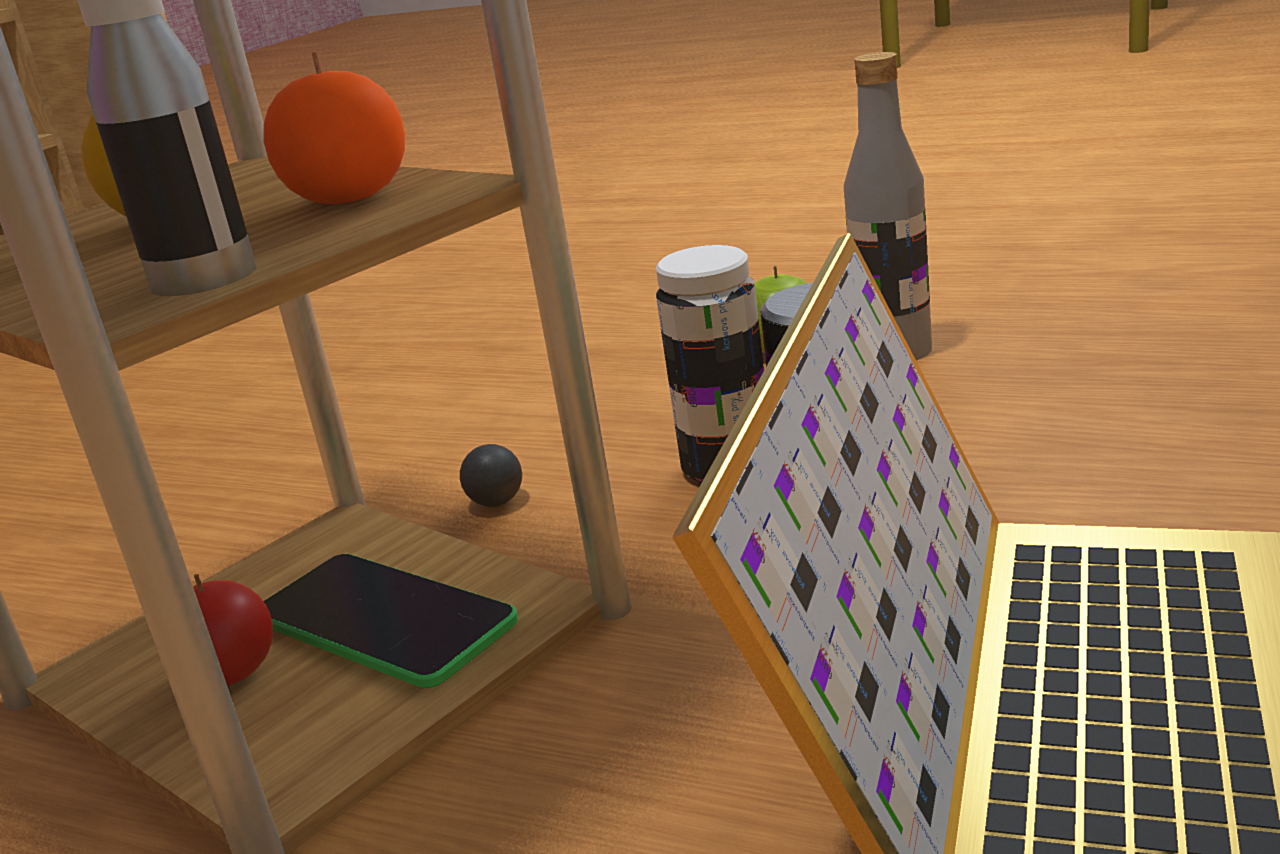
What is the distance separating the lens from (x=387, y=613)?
72.3 cm

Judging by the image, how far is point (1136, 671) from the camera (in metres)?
0.59

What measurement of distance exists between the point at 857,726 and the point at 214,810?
319 mm

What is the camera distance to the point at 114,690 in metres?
0.71

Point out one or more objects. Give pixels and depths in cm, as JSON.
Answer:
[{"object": "bottle", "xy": [164, 150], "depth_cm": 49.6}]

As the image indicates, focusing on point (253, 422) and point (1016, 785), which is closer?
point (1016, 785)

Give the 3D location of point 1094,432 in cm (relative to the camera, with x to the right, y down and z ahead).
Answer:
(30.2, 0.4, 83.9)

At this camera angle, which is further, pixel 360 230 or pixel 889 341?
pixel 889 341

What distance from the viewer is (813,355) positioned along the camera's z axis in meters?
0.57

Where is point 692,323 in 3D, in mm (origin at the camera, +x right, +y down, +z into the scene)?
(33, -65, 792)

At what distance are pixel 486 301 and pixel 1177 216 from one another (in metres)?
0.68

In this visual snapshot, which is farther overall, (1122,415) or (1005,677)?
(1122,415)

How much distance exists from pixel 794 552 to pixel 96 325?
0.27 metres

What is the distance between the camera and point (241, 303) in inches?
20.19

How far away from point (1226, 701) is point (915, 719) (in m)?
0.15

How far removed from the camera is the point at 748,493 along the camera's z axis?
462 mm

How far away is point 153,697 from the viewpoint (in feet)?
2.28

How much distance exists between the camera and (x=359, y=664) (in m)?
0.69
